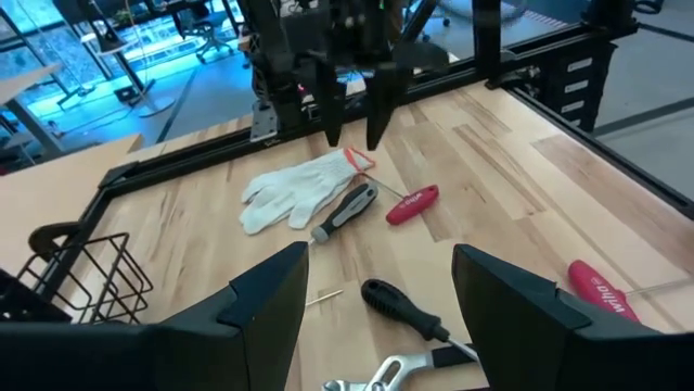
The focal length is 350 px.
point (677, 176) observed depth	1264 millimetres
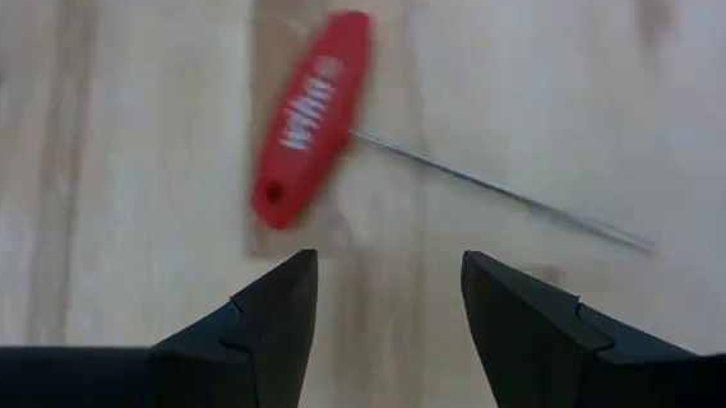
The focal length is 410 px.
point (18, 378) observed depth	34 millimetres
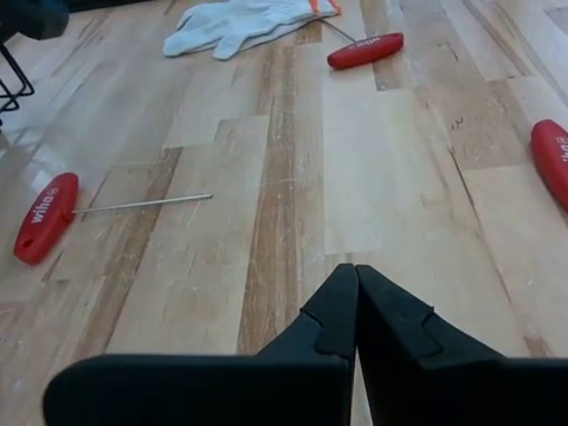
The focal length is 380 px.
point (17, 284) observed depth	250 millimetres
